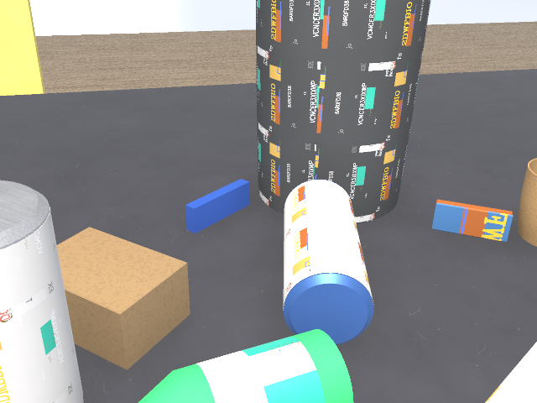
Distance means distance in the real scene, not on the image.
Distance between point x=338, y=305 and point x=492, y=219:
193mm
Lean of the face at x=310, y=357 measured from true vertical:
75 degrees
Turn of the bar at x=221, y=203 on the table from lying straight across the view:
51 degrees
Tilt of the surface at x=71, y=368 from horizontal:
90 degrees
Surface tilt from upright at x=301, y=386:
46 degrees
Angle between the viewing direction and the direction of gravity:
63 degrees
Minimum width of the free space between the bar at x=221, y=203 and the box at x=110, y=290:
85mm
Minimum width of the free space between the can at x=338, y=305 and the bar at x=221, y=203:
58mm
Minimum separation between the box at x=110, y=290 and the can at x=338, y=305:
60mm
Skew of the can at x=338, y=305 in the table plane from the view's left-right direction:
88 degrees
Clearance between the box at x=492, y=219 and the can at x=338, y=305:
74mm
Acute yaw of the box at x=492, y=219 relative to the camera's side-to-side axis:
19 degrees
